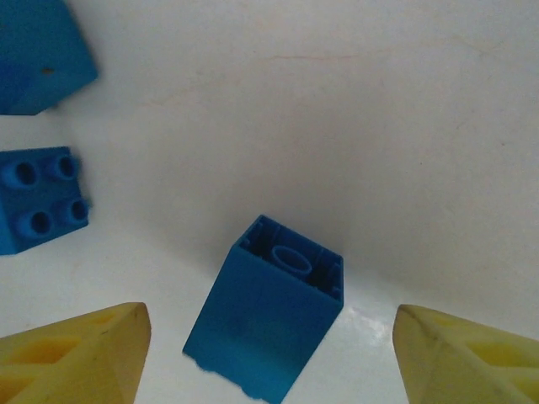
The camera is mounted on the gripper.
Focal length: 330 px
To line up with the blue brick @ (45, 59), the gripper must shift left.
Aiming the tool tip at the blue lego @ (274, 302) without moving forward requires 0.0 centimeters to the right and 1.2 centimeters up.
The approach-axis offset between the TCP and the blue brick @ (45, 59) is 3.0 centimeters.
